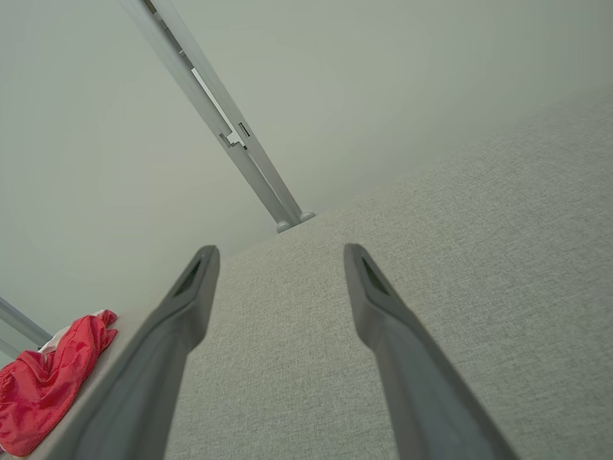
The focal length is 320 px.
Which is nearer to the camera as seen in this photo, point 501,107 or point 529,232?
point 529,232

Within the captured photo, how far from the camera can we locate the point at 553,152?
327mm

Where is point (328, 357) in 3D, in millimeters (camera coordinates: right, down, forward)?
(18, 103, 258)

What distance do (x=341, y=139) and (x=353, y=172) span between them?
8.3 centimetres

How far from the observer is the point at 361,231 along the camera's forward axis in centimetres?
37.4

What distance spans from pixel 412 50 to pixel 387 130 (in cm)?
14.9

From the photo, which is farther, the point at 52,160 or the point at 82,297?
the point at 82,297

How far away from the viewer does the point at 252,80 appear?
625 mm

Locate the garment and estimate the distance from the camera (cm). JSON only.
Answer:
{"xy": [34, 390], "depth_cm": 37.4}

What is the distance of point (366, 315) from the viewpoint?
8.8 centimetres

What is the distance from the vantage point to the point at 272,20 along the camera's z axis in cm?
57.2

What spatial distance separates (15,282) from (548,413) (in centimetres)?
129.8

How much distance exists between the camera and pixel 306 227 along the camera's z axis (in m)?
0.46

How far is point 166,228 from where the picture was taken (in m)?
0.82

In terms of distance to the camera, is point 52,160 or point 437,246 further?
point 52,160

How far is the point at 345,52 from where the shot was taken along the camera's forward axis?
1.979 ft

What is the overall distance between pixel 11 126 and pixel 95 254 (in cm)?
38.4

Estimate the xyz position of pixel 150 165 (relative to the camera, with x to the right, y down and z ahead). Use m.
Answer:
(-0.375, -0.155, 0.724)
